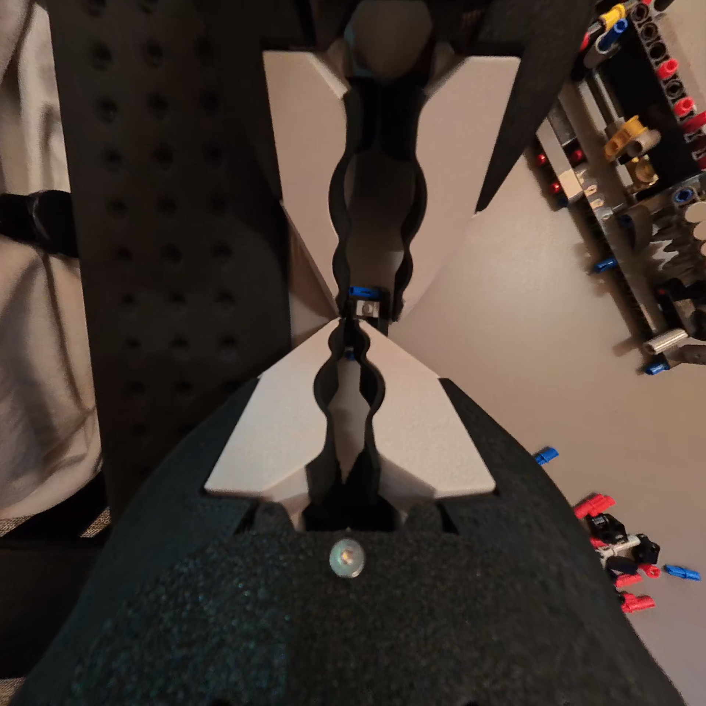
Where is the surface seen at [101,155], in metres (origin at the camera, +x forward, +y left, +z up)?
(0.136, 0.115, 0.090)

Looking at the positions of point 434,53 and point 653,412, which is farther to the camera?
point 653,412

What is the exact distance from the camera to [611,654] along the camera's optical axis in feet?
0.140

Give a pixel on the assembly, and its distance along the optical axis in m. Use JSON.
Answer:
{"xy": [367, 308], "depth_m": 0.152}

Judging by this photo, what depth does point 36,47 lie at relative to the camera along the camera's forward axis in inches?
5.46

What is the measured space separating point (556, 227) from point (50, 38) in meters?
0.265

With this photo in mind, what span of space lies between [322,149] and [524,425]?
170mm

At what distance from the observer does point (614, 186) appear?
0.490 feet

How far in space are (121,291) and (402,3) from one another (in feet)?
0.509

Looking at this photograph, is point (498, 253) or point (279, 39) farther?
point (498, 253)

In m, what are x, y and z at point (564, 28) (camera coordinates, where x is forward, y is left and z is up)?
(0.072, -0.051, 0.079)

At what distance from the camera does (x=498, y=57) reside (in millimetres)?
77

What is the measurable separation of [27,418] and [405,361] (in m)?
0.197

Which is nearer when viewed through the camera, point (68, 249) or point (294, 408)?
point (294, 408)

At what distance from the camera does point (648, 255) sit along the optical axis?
159 mm

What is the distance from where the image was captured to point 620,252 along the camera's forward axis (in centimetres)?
15.2

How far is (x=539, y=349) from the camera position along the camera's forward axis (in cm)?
16.6

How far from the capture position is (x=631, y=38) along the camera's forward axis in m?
0.122
